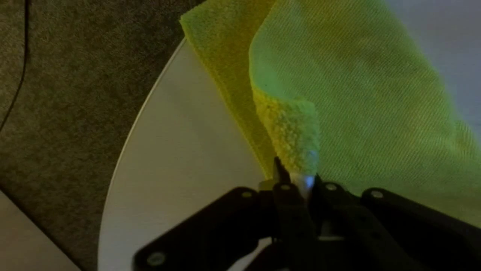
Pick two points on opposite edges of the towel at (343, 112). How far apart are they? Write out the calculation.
Real size ~ 14.2 cm
Edge pixels: (259, 161), (429, 63)
Apparent size = sqrt((429 - 259)**2 + (161 - 63)**2) = 196 px
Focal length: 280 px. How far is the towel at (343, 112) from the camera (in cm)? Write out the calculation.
Distance from the camera = focal length * real size / apparent size = 280 * 14.2 / 196 = 20.3 cm
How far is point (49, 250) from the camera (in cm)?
157.9
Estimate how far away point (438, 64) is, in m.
0.187
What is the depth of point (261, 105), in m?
0.164
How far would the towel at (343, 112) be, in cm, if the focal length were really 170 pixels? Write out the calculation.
Distance from the camera = focal length * real size / apparent size = 170 * 14.2 / 196 = 12.3 cm
